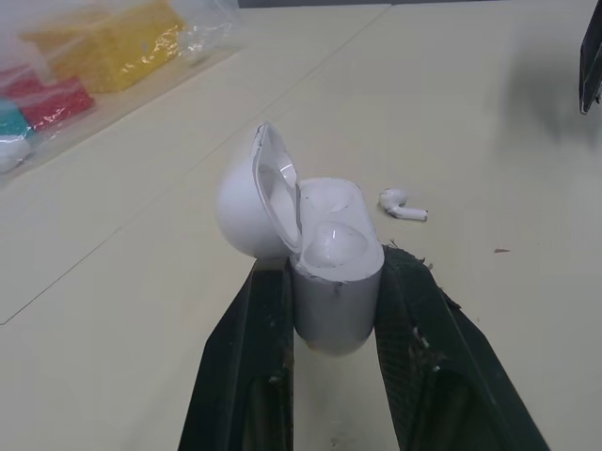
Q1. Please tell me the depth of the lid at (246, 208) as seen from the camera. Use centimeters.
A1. 7.5 cm, roughly.

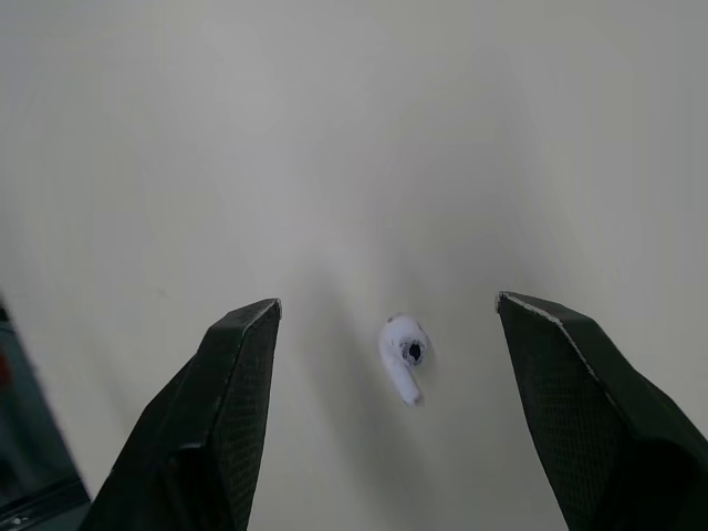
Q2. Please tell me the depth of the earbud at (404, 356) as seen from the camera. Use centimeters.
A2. 15.3 cm, roughly.

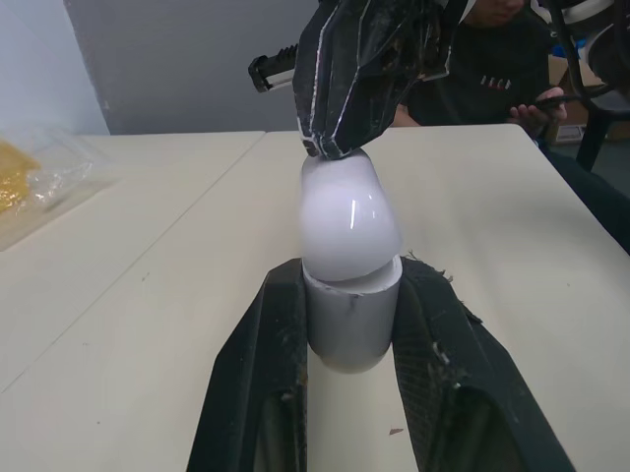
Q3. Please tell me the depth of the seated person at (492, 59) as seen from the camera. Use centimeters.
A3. 88.7 cm, roughly.

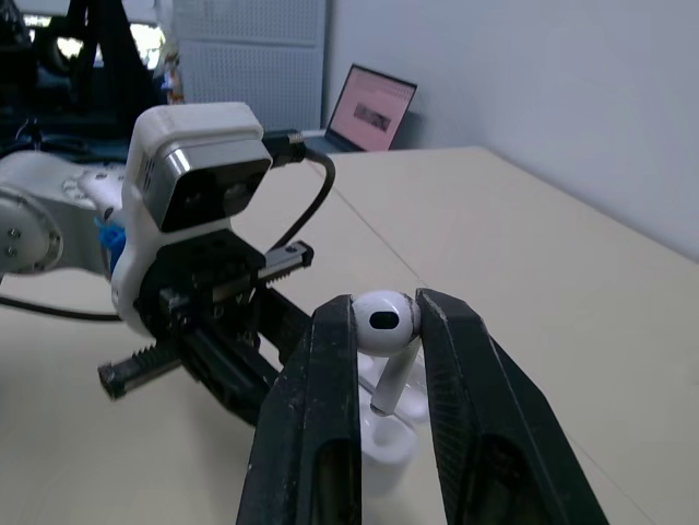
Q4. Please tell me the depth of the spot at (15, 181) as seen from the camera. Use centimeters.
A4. 21.2 cm, roughly.

